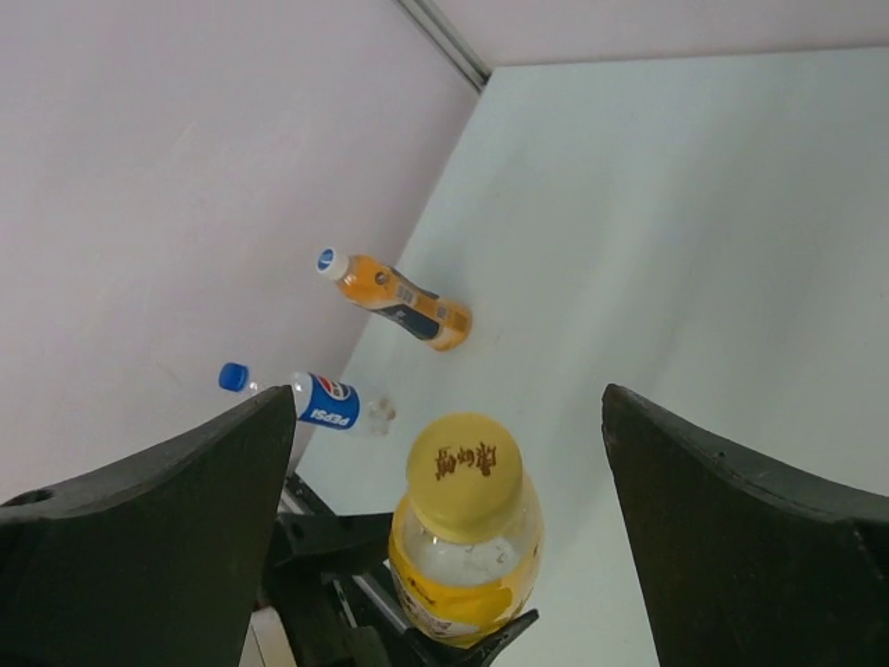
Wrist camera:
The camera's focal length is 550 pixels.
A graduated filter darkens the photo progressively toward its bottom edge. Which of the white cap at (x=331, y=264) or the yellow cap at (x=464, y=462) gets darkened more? The yellow cap.
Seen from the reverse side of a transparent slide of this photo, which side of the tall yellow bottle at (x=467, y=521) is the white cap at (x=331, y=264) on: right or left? Right.
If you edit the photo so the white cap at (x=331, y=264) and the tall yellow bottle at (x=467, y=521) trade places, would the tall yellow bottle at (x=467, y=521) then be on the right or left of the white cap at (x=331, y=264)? Left.
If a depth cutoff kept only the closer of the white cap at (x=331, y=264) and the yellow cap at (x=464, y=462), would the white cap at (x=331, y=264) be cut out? Yes.
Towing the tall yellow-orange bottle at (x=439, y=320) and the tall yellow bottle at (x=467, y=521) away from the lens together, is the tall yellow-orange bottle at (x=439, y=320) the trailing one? No.
